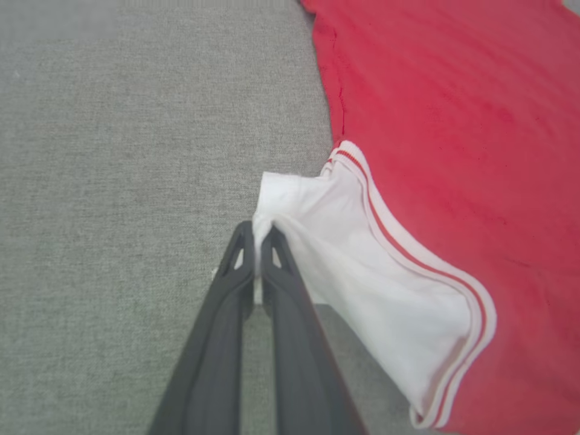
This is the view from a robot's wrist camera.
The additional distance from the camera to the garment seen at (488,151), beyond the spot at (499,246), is 1.2 inches.
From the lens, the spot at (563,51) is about 10.9 inches away.
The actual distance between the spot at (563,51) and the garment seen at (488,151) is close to 7.3 inches.
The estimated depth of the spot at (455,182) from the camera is 7.3 inches.
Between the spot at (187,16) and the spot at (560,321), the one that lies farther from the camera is the spot at (187,16).
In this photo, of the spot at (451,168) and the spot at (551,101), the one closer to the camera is the spot at (451,168).
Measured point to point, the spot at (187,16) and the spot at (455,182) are 9.2 inches apart.
